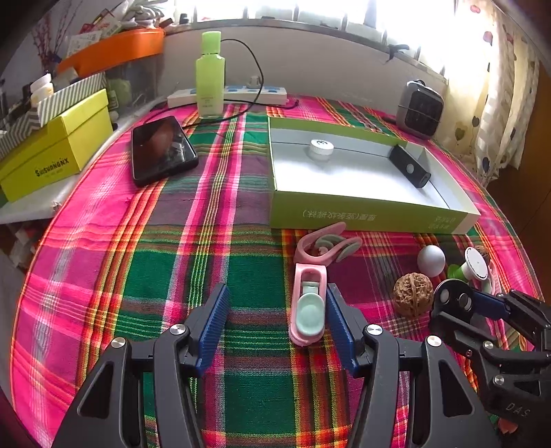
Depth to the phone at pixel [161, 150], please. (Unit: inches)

8 in.

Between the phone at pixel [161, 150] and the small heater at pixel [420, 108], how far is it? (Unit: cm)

52 cm.

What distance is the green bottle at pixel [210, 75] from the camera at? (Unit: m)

0.25 m.

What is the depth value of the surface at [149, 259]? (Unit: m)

0.13 m.

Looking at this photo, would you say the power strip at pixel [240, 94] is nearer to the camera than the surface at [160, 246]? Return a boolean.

False

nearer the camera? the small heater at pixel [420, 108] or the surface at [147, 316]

The surface at [147, 316].

